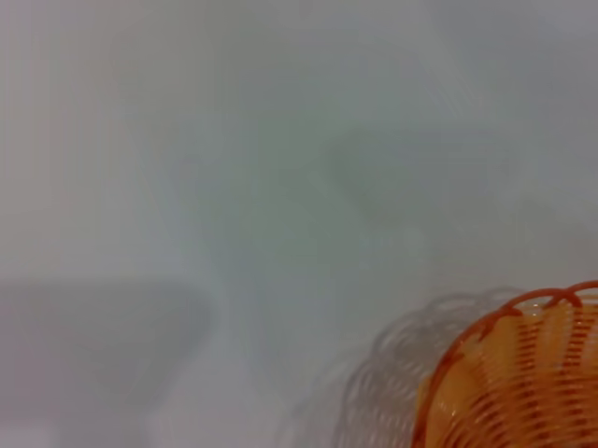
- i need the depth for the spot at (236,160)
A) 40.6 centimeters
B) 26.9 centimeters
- B
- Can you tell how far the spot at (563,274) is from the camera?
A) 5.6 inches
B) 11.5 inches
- B
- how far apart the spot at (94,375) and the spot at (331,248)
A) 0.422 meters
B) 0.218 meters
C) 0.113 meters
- C
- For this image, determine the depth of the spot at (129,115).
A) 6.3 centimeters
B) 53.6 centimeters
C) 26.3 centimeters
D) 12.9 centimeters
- C
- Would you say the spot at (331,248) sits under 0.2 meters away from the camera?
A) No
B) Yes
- A
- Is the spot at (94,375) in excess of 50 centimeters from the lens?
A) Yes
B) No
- B
